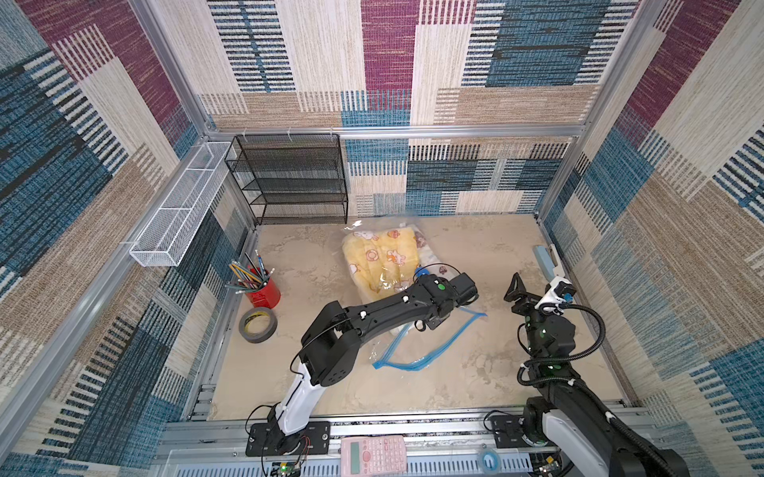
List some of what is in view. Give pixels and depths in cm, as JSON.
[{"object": "red pencil cup", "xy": [271, 296], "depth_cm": 96.5}, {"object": "black wire mesh shelf", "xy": [281, 176], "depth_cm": 110.7}]
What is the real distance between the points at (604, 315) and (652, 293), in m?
0.20
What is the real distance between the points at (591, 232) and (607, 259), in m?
0.11
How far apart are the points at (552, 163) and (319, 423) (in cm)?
112.1
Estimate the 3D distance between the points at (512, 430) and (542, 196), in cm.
85.3
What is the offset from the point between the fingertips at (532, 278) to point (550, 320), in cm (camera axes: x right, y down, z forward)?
-4.7, 6.9, -17.4
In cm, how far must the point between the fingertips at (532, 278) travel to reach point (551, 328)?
20.8
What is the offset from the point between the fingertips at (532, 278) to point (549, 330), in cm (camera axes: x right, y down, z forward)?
-5.6, 8.7, -18.8
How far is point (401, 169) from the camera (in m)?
1.10
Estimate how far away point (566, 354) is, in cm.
62.9
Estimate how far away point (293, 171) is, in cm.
109.7
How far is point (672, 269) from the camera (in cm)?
69.5
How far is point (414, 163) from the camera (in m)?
1.08
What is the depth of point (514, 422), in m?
0.76
